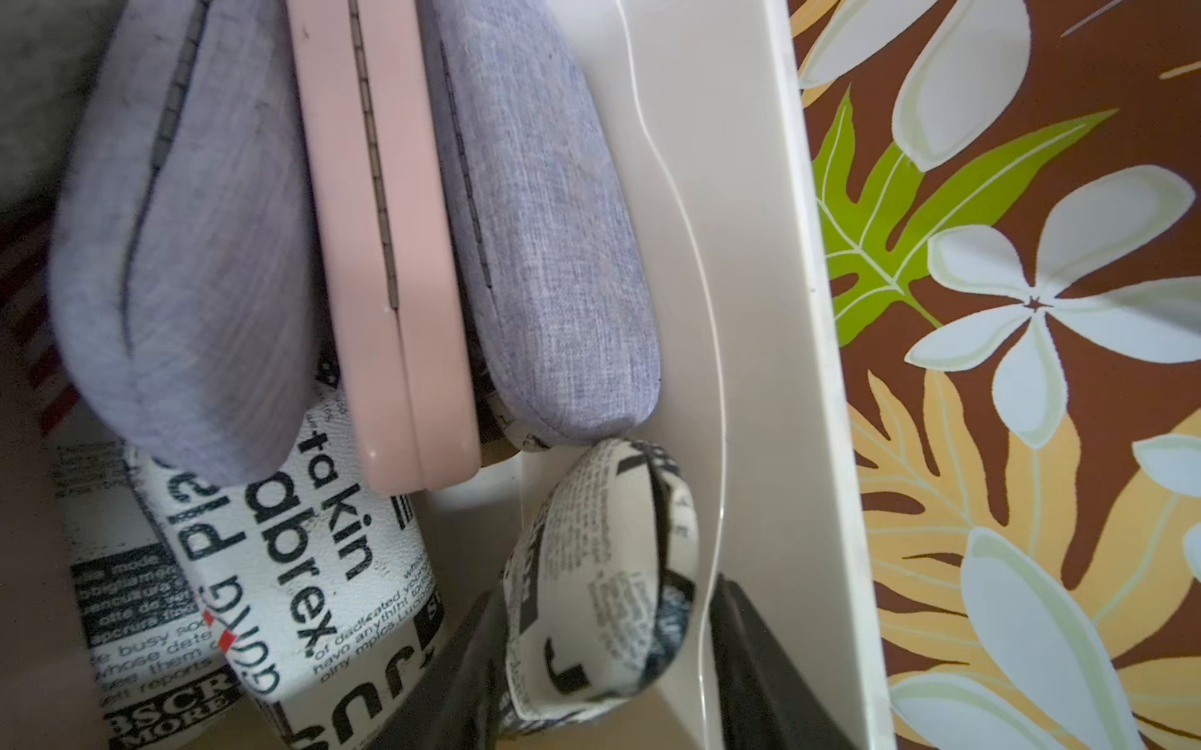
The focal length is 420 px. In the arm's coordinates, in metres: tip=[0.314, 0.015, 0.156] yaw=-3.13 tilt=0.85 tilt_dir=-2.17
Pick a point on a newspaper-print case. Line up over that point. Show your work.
Newspaper-print case: at (599, 552)
Spot straight below the gripper: (600, 614)
Gap right in the image: about -0.003 m
Gap up in the image: about 0.014 m
Image right, in the arm's axes = (cos(yaw), sin(yaw)) = (cos(-3.13), sin(-3.13)) = (-1.000, -0.012)
Image up, in the arm's axes = (-sin(yaw), cos(yaw)) = (0.012, -1.000)
Move = gap right * image right + gap up * image up = -0.003 * (-1.000, -0.012) + 0.014 * (0.012, -1.000) = (0.003, -0.014) m
Goal = tip + move = (0.314, 0.015) + (0.003, -0.014) = (0.317, 0.001) m
Distance to move = sqrt(0.003^2 + (-0.014)^2) = 0.014 m
Lined up already (within 0.02 m)? 0.014 < 0.02, so yes
